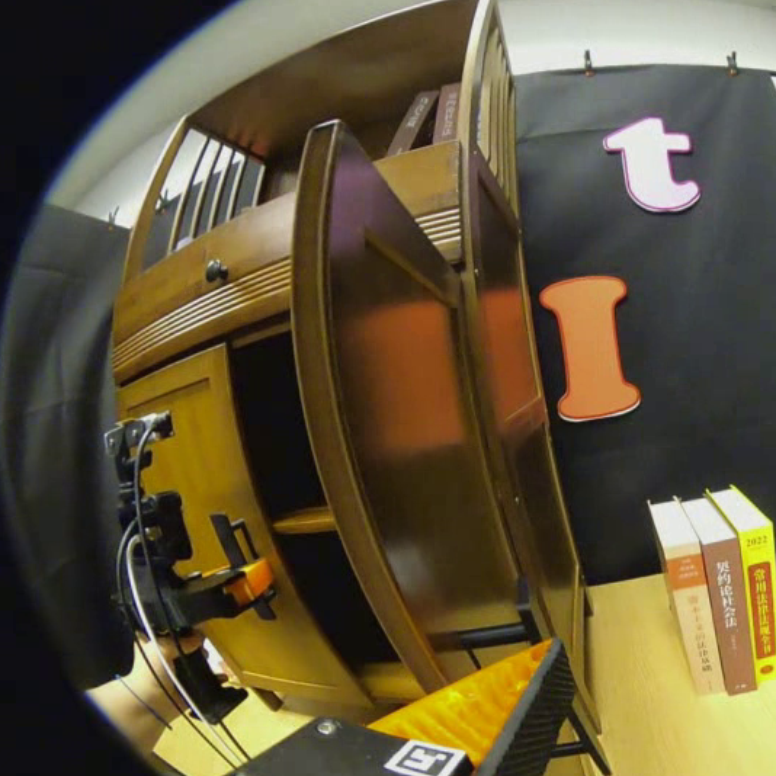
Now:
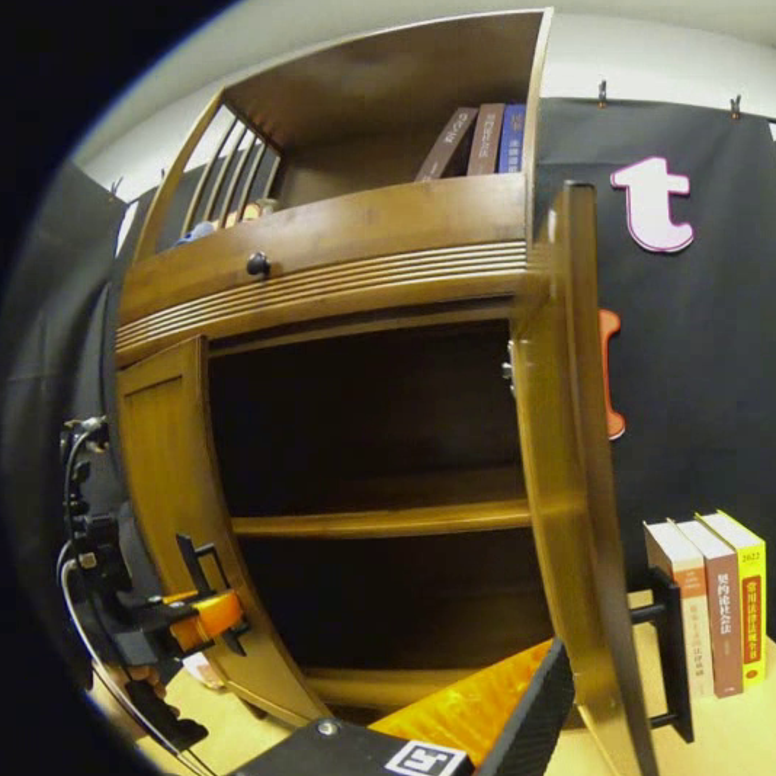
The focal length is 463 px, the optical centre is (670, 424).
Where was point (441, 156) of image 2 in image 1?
[404, 140]
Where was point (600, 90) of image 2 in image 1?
[585, 60]
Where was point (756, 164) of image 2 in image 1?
[761, 117]
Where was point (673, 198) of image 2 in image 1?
[673, 157]
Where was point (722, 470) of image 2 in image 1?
[748, 440]
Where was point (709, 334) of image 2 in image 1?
[726, 296]
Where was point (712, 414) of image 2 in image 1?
[736, 382]
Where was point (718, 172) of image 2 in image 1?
[721, 127]
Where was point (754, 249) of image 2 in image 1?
[768, 203]
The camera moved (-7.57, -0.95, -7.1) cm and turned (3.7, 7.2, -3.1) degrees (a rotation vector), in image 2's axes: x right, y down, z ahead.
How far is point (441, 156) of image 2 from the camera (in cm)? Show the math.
Match in image 1: (404, 140)
Lens distortion: too large to triangulate
Depth by eye ≈ 52.0 cm
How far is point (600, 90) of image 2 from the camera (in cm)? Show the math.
Match in image 1: (585, 60)
Lens distortion: too large to triangulate
Depth by eye ≈ 92.3 cm
